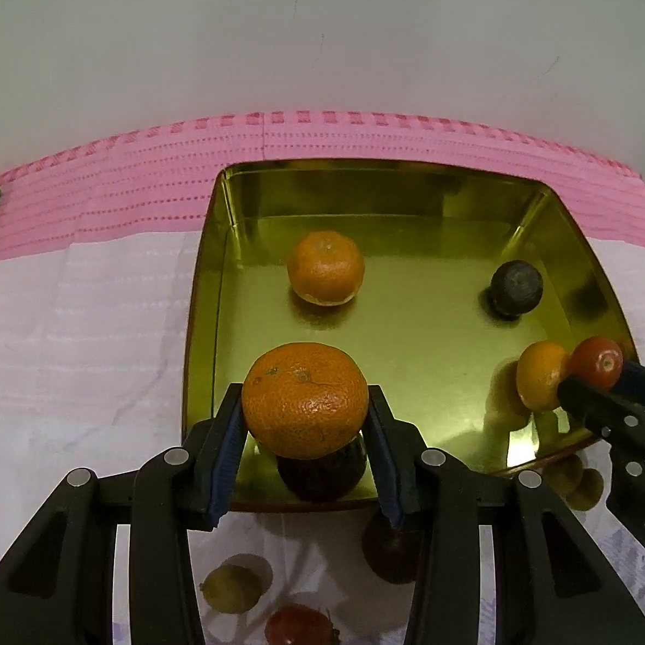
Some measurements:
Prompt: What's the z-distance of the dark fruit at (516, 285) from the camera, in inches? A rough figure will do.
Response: 7 in.

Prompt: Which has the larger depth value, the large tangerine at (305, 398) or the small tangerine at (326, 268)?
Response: The small tangerine.

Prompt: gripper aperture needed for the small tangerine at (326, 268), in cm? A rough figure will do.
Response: 4 cm.

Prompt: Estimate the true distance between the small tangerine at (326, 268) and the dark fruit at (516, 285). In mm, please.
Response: 118 mm.

